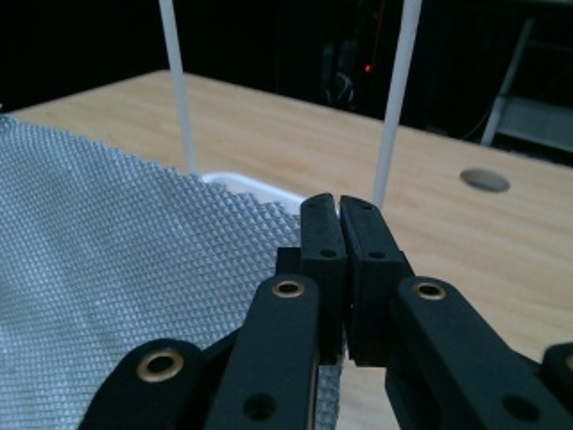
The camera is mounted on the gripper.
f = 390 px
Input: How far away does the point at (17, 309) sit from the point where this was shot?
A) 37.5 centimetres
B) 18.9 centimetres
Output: B) 18.9 centimetres
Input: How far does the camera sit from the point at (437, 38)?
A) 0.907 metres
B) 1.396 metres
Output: B) 1.396 metres
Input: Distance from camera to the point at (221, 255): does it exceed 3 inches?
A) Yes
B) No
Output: A) Yes
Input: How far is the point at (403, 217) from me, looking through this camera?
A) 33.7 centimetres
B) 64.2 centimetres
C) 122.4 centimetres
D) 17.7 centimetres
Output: A) 33.7 centimetres
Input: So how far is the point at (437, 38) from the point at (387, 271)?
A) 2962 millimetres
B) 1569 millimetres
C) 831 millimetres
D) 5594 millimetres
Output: B) 1569 millimetres
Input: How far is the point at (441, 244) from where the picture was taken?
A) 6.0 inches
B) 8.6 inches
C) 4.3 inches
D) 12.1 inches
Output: D) 12.1 inches
